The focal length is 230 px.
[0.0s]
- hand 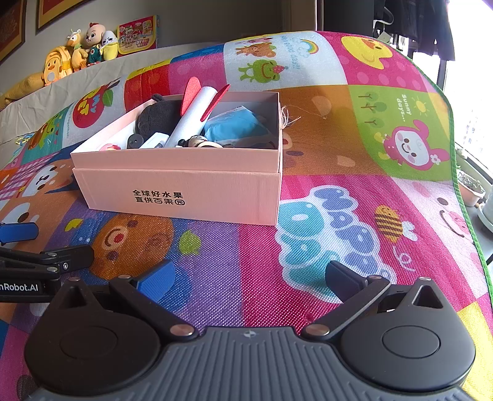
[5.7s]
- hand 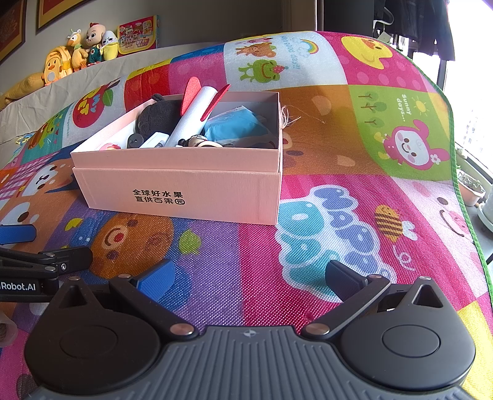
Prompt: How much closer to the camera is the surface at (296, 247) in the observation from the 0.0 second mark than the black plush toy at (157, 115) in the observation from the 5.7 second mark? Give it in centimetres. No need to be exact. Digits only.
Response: 9

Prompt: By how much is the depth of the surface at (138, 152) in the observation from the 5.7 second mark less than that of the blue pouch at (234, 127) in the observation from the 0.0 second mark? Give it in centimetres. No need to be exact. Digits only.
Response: 8

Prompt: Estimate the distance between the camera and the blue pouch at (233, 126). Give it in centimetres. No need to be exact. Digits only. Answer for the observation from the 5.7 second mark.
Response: 24

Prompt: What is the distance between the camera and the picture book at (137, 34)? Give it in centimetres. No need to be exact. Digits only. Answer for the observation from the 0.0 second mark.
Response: 88

